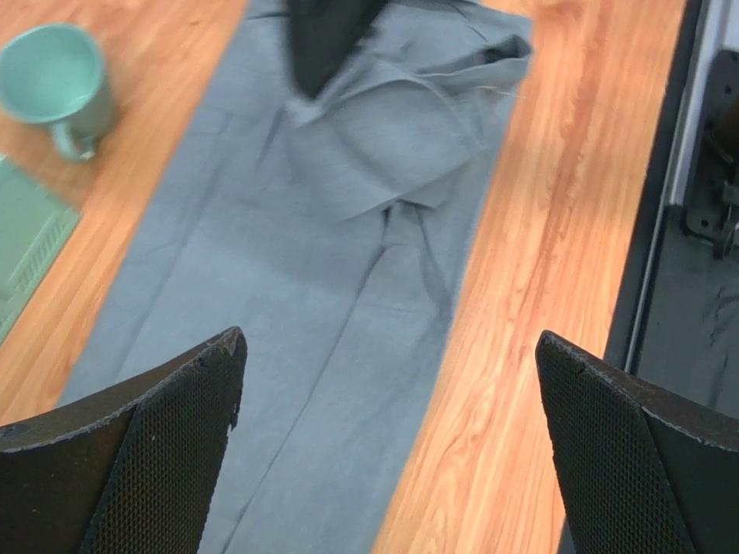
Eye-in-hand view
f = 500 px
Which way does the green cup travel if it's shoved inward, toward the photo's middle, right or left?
right
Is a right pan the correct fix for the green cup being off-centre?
no
